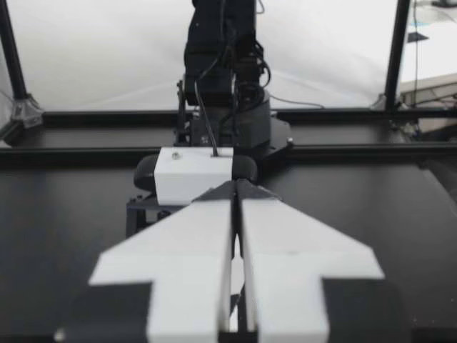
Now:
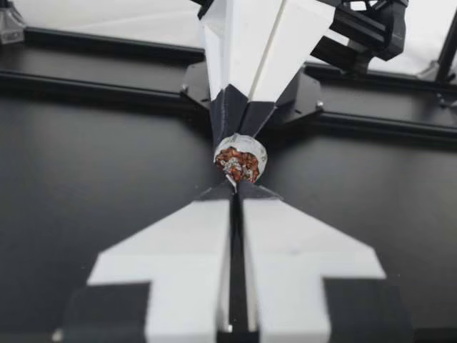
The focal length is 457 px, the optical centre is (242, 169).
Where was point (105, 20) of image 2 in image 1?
[106, 98]
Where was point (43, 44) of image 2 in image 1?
[59, 124]
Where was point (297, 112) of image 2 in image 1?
[273, 148]
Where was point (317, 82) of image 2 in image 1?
[287, 123]
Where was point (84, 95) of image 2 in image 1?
[100, 159]
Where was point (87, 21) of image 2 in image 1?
[91, 100]
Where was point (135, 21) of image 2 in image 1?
[131, 95]
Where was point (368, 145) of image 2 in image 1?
[333, 166]
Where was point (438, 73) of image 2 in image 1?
[387, 103]
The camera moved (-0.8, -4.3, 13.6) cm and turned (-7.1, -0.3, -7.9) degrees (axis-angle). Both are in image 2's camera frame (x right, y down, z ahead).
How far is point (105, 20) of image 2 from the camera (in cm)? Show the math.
In image 1: (106, 98)
Lens distortion: small
Corrected for the turn = (106, 98) rotated by (7.1, 0.3, 7.9) degrees = (120, 20)
Disparity in x = 120 − 105 = 15 px
Pixels from centre = 120 − 242 = -122 px
Depth = (focal length × move right − pixels from centre × move ahead) ÷ disparity = (457 × (-0.8) − (-122) × 13.6) ÷ 15 = (-365.6 − (-1659.2)) ÷ 15 = 1293.6 ÷ 15 = 86.2 cm
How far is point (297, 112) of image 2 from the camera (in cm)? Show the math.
In image 1: (273, 148)
Lens distortion: small
Corrected for the turn = (273, 148) rotated by (7.1, 0.3, 7.9) degrees = (282, 96)
Disparity in y = 96 − 112 = -16 px
Pixels from centre = 96 − 169 = -73 px
Depth = (focal length × move down − pixels from centre × move ahead) ÷ disparity = (457 × (-4.3) − (-73) × 13.6) ÷ (-16) = (-1965.1 − (-992.8)) ÷ (-16) = -972.3 ÷ (-16) = 60.8 cm
